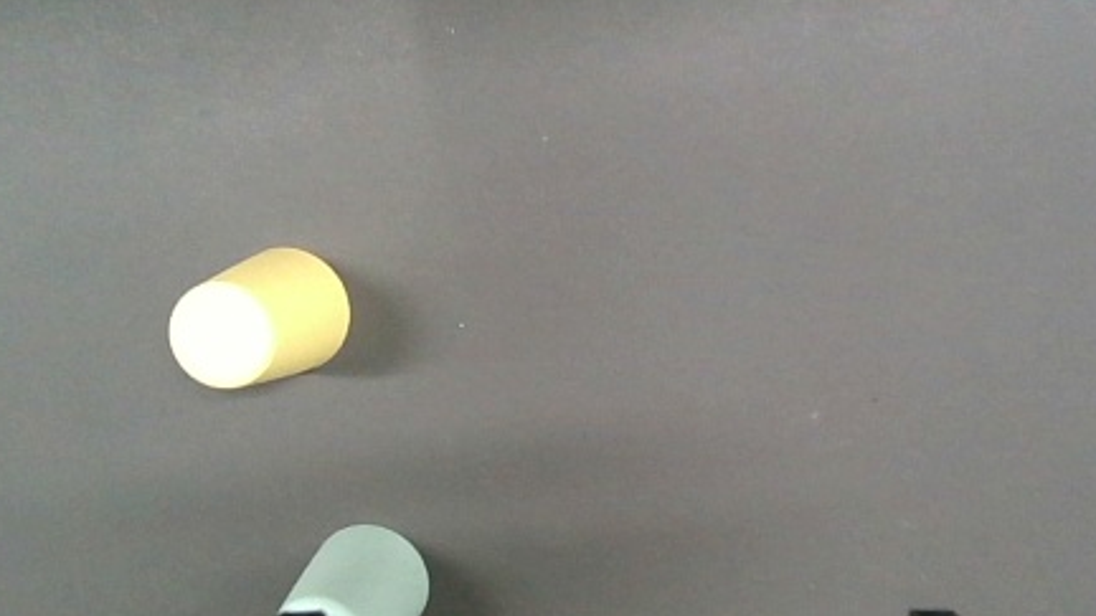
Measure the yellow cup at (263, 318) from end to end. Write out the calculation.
Physical size ~ 9.9 cm
Edges: (174, 348), (343, 292)
Apparent size = sqrt((343 - 174)**2 + (348 - 292)**2) = 178 px
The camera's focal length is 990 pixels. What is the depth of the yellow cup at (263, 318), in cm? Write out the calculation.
Distance from the camera = focal length * physical size / apparent size = 990 * 9.9 / 178 = 55.1 cm
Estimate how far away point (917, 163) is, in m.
0.563
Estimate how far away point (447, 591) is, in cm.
61.7
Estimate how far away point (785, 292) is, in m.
0.578
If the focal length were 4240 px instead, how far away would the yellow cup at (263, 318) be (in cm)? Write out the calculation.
Distance from the camera = focal length * physical size / apparent size = 4240 * 9.9 / 178 = 235.8 cm
